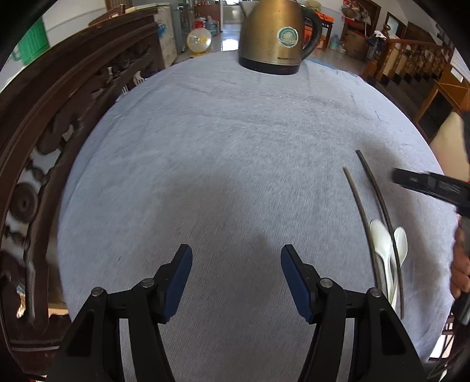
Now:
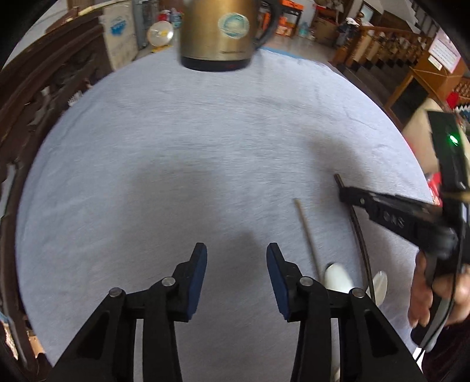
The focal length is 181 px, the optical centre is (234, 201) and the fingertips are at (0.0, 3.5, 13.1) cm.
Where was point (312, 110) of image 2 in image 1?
[350, 110]
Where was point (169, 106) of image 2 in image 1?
[237, 93]
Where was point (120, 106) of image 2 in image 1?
[192, 89]
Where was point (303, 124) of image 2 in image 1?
[344, 119]
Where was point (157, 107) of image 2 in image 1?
[227, 92]
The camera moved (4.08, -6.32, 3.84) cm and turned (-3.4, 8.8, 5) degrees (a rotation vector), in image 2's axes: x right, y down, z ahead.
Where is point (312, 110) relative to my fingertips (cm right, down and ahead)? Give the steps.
In image 1: (350, 110)
Lens distortion: too large to triangulate
Depth ≈ 24.2 cm
Right of the camera ≈ 12.4 cm
Down from the camera ≈ -14.6 cm
Offset = (right, down, depth) - fingertips = (12.4, -14.6, 24.2) - (0.0, 3.5, 13.1) = (12.4, -18.1, 11.1) cm
Between the fingers? no
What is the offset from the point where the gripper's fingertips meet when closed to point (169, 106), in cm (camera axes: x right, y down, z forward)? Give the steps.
In image 1: (237, 93)
Lens distortion: too large to triangulate
Depth ≈ 20.8 cm
Right of the camera ≈ -8.8 cm
Down from the camera ≈ -12.9 cm
Offset = (right, down, depth) - fingertips = (-8.8, -12.9, 20.8) - (0.0, 3.5, 13.1) = (-8.8, -16.4, 7.7) cm
Between the fingers? no
